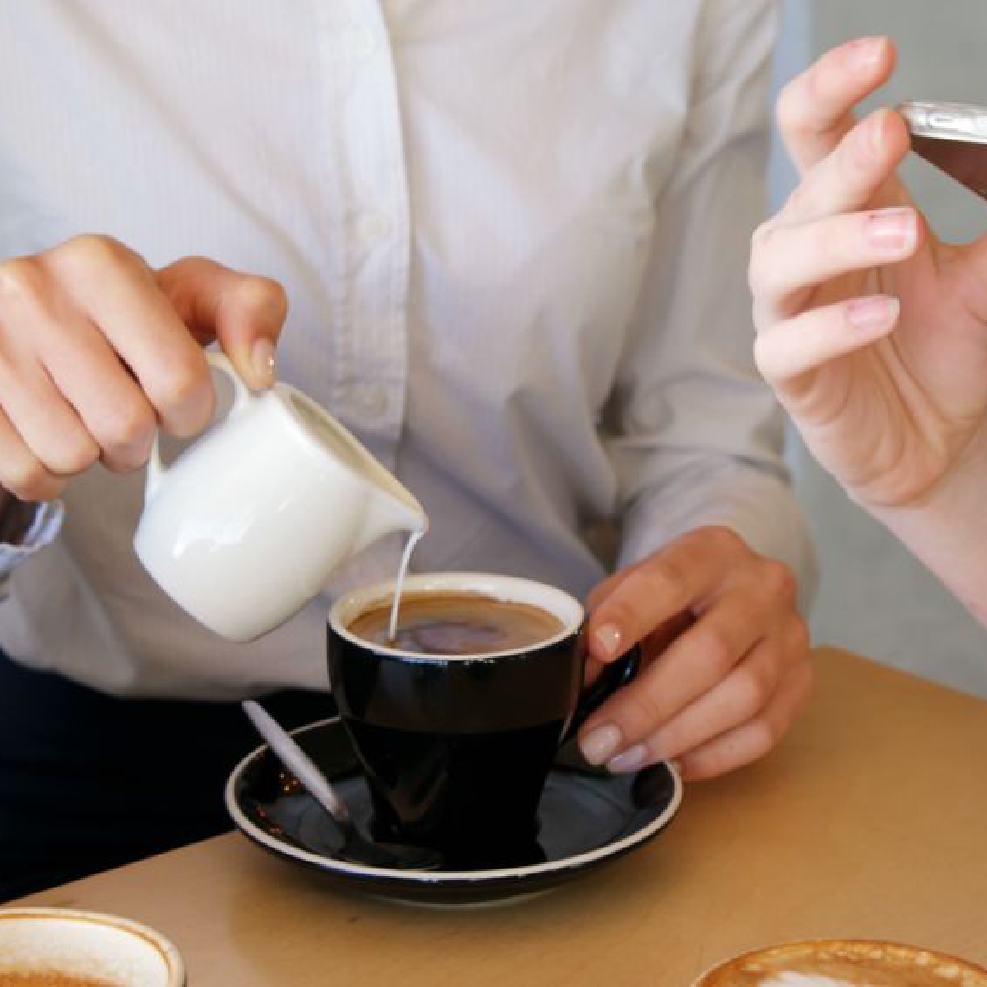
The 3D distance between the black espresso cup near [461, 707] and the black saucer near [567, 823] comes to 7.4 cm.
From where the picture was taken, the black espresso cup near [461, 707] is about 88.5 cm away.
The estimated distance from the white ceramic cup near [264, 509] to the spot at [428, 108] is 32.5 cm.
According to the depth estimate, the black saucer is 93.6 cm from the camera.
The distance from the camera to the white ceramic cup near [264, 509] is 88.5 cm.
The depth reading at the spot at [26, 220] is 113.9 cm.
